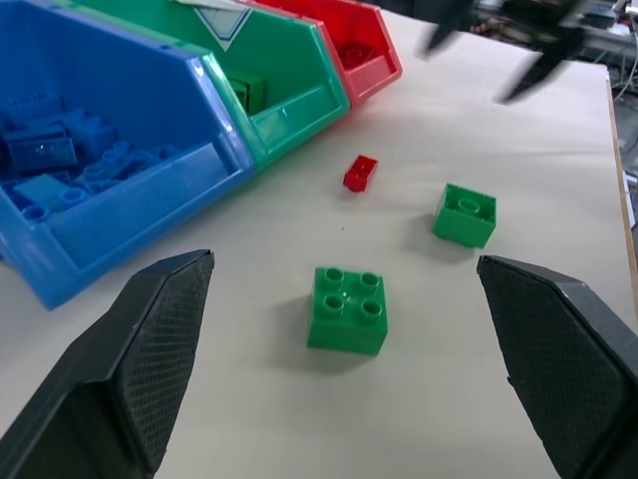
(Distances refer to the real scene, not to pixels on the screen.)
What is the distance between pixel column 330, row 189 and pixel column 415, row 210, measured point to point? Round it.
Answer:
From pixel column 330, row 189 to pixel column 415, row 210 it is 6 cm.
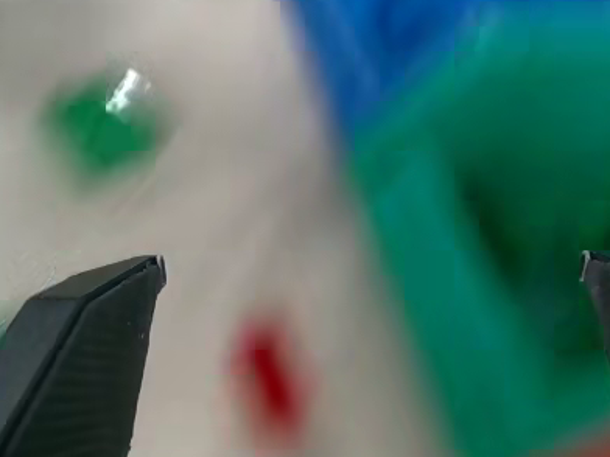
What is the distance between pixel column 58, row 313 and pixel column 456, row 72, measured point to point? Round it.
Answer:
From pixel column 58, row 313 to pixel column 456, row 72 it is 14 cm.
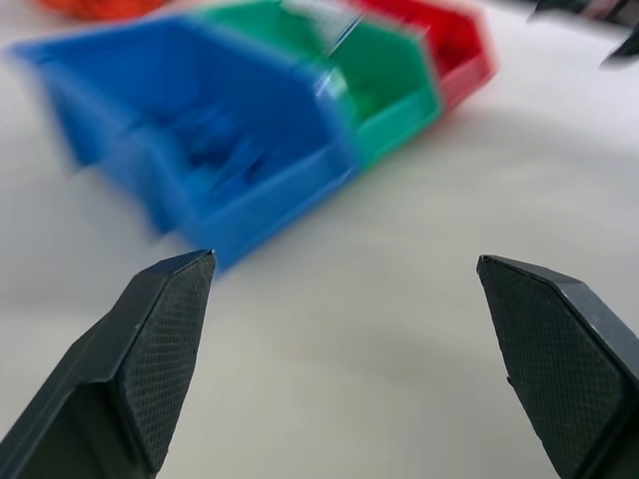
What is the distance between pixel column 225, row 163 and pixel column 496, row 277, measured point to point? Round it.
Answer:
From pixel column 225, row 163 to pixel column 496, row 277 it is 21 cm.
